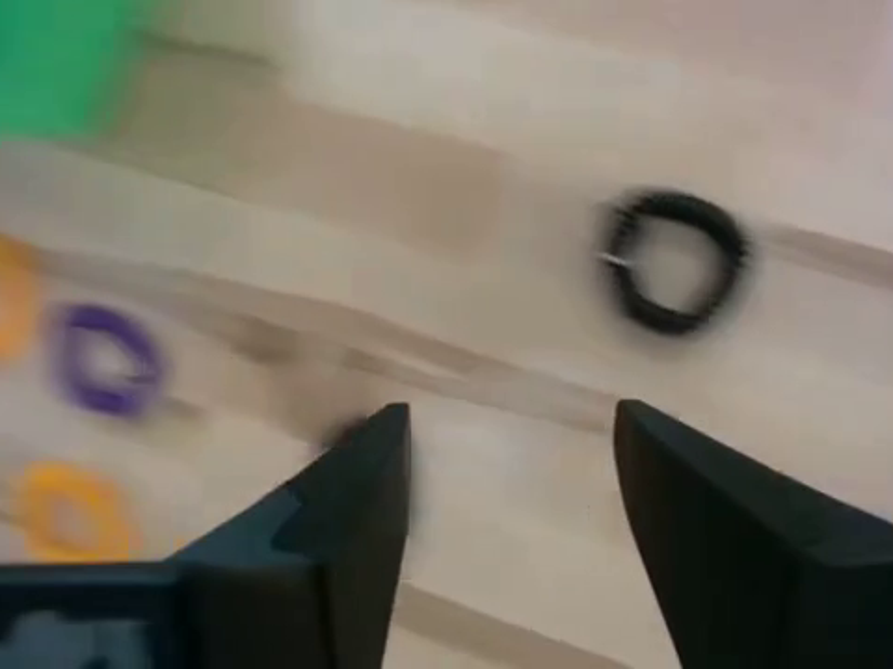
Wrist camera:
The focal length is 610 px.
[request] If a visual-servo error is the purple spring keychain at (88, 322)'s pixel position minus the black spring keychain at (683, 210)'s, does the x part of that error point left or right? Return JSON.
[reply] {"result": "left"}
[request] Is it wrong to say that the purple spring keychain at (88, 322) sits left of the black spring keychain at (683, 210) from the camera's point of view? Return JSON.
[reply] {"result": "no"}
